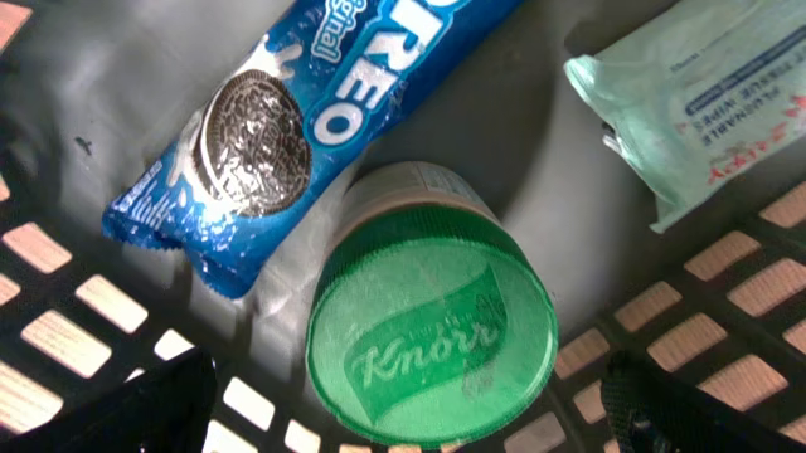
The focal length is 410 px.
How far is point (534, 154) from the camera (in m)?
0.17
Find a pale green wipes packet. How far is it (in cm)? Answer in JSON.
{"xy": [695, 86], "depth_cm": 14.4}
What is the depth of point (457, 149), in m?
0.17
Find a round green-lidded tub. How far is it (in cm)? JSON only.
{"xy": [432, 331], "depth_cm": 10.3}
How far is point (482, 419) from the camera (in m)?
0.11
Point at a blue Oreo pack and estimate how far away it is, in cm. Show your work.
Location: (350, 61)
Opposite edges: (249, 57), (355, 157)
Apparent span = √((355 - 249)² + (157 - 57)²) = 146 px
True span ≈ 4.7 cm
Distance = focal length × true span / apparent span = 410 × 4.7 / 146 = 13.2 cm
